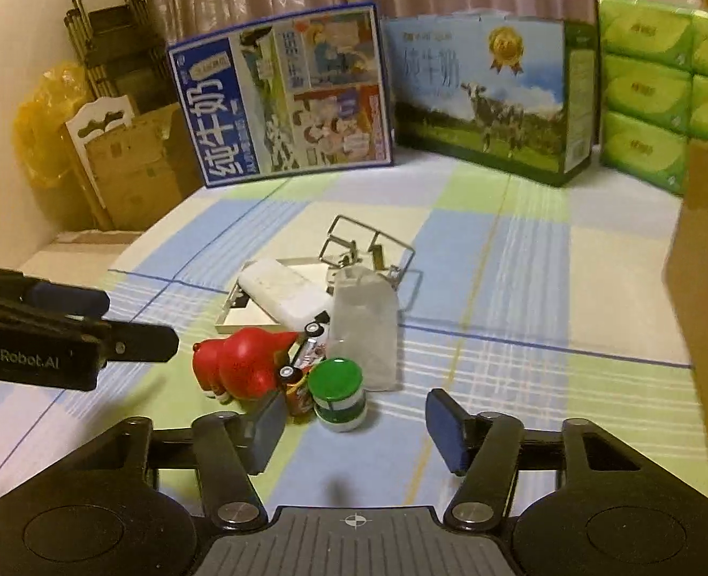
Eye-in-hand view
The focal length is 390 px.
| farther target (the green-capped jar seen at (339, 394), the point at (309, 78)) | point at (309, 78) |
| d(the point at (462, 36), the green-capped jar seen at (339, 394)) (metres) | 0.429 |
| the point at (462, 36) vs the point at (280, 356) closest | point at (280, 356) |
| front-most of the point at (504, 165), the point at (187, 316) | point at (187, 316) |
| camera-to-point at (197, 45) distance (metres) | 0.420 |
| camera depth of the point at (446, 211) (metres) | 0.405 |
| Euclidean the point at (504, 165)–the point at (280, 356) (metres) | 0.379 |
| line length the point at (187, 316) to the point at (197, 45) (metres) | 0.354 |
